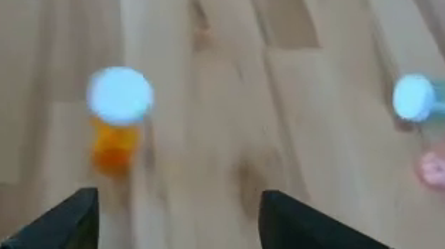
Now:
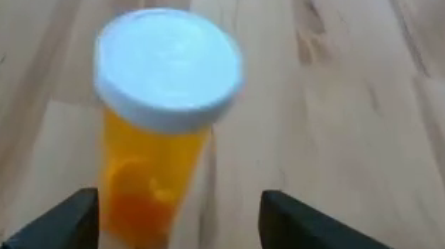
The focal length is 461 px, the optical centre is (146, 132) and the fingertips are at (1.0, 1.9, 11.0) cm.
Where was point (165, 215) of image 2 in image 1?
[126, 154]
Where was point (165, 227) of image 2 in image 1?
[127, 159]
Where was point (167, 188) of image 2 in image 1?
[127, 144]
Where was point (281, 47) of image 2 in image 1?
[181, 42]
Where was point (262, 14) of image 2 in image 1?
[169, 22]
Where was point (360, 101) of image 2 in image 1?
[230, 72]
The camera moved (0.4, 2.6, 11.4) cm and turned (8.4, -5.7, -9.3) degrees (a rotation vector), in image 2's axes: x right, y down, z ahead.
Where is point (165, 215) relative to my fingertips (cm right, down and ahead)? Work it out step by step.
Match in image 1: (126, 154)
Lens distortion: small, but there's too little parallax to triangulate reliably
Depth ≈ 11.7 cm
Right of the camera = (x - centre x) * depth / focal length = (165 - 146) * 11.7 / 461 = 0.5 cm
Down from the camera = (y - centre y) * depth / focal length = (215 - 132) * 11.7 / 461 = 2.1 cm
From the fingertips = (right, down, depth) - fingertips = (0.5, 2.1, 11.7) - (1.0, 1.9, 11.0) = (-0.5, 0.2, 0.7) cm
Between the fingers? maybe
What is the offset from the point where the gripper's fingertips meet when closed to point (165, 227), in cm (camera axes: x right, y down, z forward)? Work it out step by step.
Match in image 1: (127, 159)
Lens distortion: small
Corrected for the turn = (127, 159) rotated by (-8.4, 5.7, 9.3) degrees = (163, 228)
Disparity in x = 163 - 165 = -2 px, too small to triangulate
Depth ≈ 12.3 cm
Right of the camera = (x - centre x) * depth / focal length = (165 - 146) * 12.3 / 461 = 0.5 cm
Down from the camera = (y - centre y) * depth / focal length = (227 - 132) * 12.3 / 461 = 2.5 cm
From the fingertips = (right, down, depth) - fingertips = (0.5, 2.5, 12.3) - (1.0, 1.9, 11.0) = (-0.5, 0.6, 1.3) cm
Between the fingers? maybe
